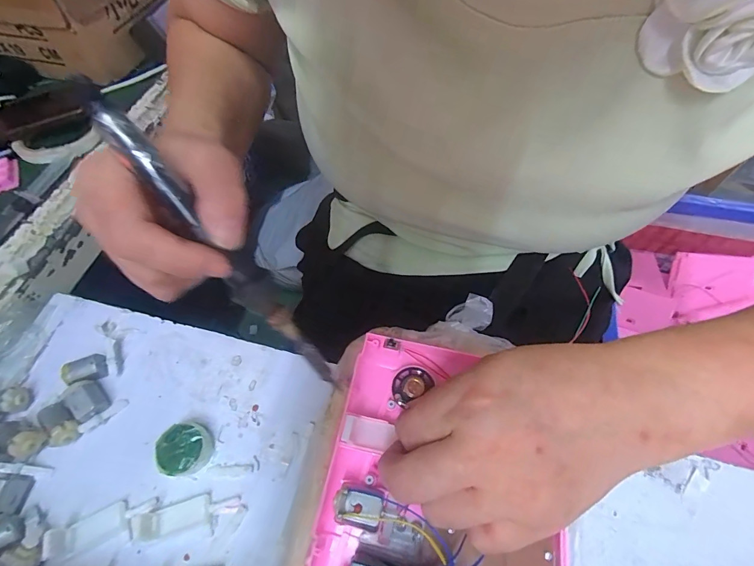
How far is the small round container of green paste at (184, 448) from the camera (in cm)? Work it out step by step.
Endpoints: (155, 447), (214, 447)
Physical size ≈ 4.1 cm
Apparent size = 214 - 155 = 59 px
Focal length ≈ 370 px
Distance from the camera = focal length * physical size / apparent size = 370 * 4.1 / 59 = 25.7 cm
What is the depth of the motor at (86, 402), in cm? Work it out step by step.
Endpoints: (67, 409), (103, 386)
Physical size ≈ 3.1 cm
Apparent size = sqrt((103 - 67)^2 + (409 - 386)^2) = 43 px
Distance from the camera = focal length * physical size / apparent size = 370 * 3.1 / 43 = 26.7 cm
